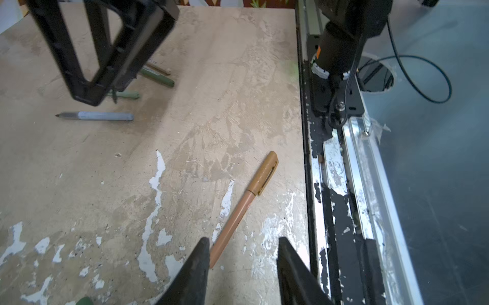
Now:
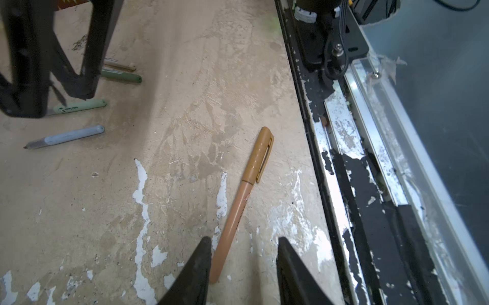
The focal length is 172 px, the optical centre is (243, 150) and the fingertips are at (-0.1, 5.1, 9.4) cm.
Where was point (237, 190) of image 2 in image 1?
[241, 197]
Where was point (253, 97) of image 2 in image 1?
[266, 125]
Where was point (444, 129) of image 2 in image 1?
[409, 188]
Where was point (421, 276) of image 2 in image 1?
[374, 297]
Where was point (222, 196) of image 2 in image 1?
[227, 199]
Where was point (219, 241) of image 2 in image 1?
[219, 236]
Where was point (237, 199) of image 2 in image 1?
[240, 204]
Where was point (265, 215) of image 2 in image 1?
[260, 223]
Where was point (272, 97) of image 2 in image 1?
[282, 129]
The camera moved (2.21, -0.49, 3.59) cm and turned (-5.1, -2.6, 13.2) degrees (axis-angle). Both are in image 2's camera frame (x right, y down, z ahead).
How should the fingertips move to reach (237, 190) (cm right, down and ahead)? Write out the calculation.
Same point in image 1: (241, 197)
Lens distortion: small, but non-square pixels can throw off triangulation
Depth ≈ 16.9 cm
Right of the camera ≈ -0.6 cm
Down from the camera ≈ 3.7 cm
Offset = (right, down, depth) - fingertips = (-0.6, 3.7, 16.9) - (-0.1, 5.1, 9.4) = (-0.5, -1.4, 7.5) cm
If I closed now, would that point be between the fingertips? no
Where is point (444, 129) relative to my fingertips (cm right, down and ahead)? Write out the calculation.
Same point in image 1: (409, 188)
Lens distortion: small
Without the rotation = (409, 188) rotated by (5.1, 2.6, -13.2) degrees = (426, 133)
Parallax in x = 426 - 444 = -18 px
Pixels from centre = 426 - 243 = 183 px
Depth = (focal length × move right - pixels from centre × move ahead) / parallax = (172 × 2.21 - 183 × 3.59) / (-18) = (380.12 - 656.97) / (-18) = -276.85 / (-18) = 15.4 cm
Right of the camera = (x - centre x) × depth / focal length = (444 - 243) × 15.4 / 172 = 18.0 cm
Down from the camera = (y - centre y) × depth / focal length = (129 - 150) × 15.4 / 172 = -1.9 cm
Offset = (right, down, depth) - fingertips = (18.0, -1.9, 15.4) - (-0.1, 5.1, 9.4) = (18.1, -7.0, 6.0) cm
If I closed now, would that point be between the fingertips? no
